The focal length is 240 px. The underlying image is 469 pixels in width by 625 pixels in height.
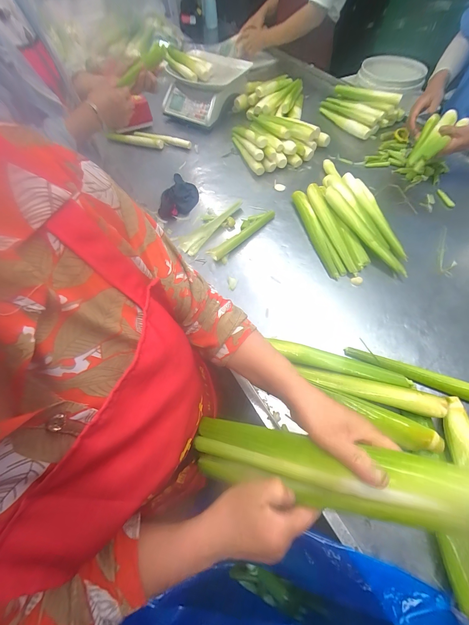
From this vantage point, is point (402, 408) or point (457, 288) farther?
point (457, 288)

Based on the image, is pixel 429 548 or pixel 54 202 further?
pixel 429 548

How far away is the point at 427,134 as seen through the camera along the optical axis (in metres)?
0.698

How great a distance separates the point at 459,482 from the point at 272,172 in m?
0.867

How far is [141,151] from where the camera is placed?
877 mm

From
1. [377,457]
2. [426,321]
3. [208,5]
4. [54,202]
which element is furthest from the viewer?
[208,5]

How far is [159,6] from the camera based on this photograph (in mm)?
1246

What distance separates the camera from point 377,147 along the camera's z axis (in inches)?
33.57

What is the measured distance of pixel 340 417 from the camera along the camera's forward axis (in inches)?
10.58

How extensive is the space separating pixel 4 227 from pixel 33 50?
67.8 cm

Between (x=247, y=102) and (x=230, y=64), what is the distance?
6.42 inches

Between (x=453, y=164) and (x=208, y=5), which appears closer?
(x=453, y=164)

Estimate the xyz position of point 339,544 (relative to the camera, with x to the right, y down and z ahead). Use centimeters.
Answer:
(15.8, 34.7, 36.5)

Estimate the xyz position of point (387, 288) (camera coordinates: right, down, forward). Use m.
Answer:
(0.375, -0.060, 0.599)

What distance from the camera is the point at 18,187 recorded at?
5.86 inches

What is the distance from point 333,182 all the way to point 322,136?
0.269 m

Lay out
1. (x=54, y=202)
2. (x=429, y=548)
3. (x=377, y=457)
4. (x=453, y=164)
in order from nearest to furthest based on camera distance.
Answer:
(x=54, y=202)
(x=377, y=457)
(x=429, y=548)
(x=453, y=164)

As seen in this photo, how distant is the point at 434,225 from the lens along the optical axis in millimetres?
703

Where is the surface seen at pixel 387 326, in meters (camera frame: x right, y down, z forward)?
(0.346, 0.031, 0.554)

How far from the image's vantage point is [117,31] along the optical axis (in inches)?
39.69

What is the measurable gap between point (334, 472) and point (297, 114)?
1.122 metres

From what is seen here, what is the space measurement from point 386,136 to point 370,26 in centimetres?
115.0

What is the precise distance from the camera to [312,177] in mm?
813
